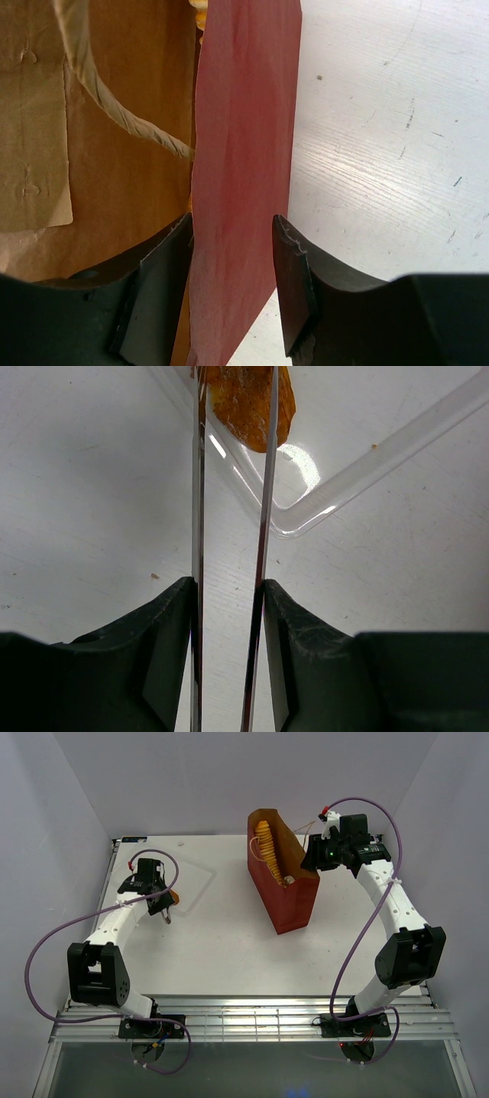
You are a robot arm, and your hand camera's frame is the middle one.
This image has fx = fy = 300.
The small brown croissant-like pastry at <248, 400> sits on which side of the fingers, left or right?
Right.
In this picture, how far from the camera is the small brown croissant-like pastry at <248, 400>?
Approximately 20.8 centimeters.
